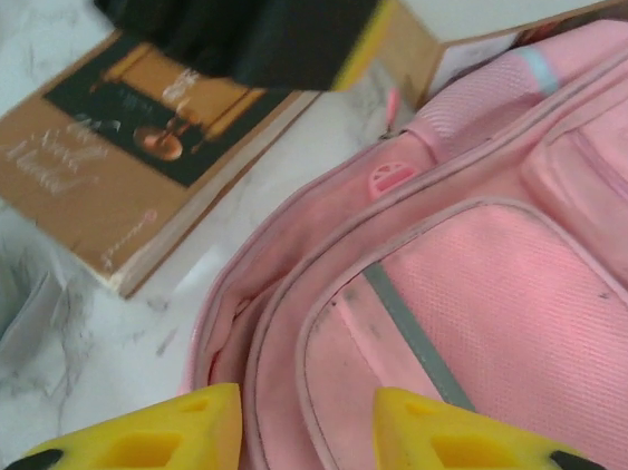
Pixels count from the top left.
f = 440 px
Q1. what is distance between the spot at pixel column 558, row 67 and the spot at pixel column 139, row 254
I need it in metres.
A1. Roughly 0.264 metres in a straight line.

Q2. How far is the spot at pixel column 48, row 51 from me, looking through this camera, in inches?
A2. The spot at pixel column 48, row 51 sits about 12.4 inches away.

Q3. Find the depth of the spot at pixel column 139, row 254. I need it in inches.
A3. Roughly 8.8 inches.

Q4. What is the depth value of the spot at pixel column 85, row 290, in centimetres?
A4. It's roughly 24.1 centimetres from the lens.

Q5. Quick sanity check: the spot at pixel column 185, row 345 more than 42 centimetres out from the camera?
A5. no

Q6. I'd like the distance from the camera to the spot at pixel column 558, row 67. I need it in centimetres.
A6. Close to 26.5 centimetres.

